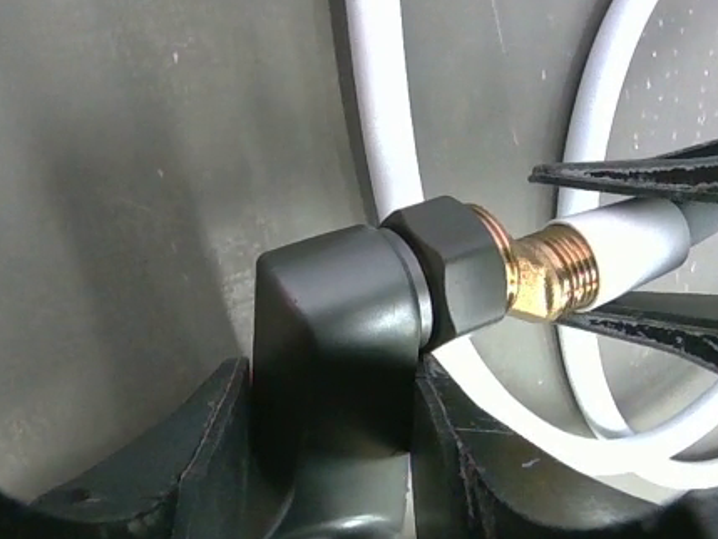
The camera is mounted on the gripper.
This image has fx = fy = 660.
**Question:** Give me the depth of the black fitting near 330,318. A rough figure will do.
**Answer:** 4 inches from the camera.

**Question:** Give me the depth of the white hose connector near 640,238. A rough figure will do.
**Answer:** 6 inches from the camera.

**Question:** Give me the depth of the spot at pixel 680,96. A rough figure will do.
**Answer:** 11 inches from the camera.

**Question:** Give me the depth of the spot at pixel 19,134. A rough figure will do.
**Answer:** 5 inches from the camera.

**Question:** Give me the depth of the spot at pixel 186,46. A rough figure will do.
**Answer:** 6 inches from the camera.

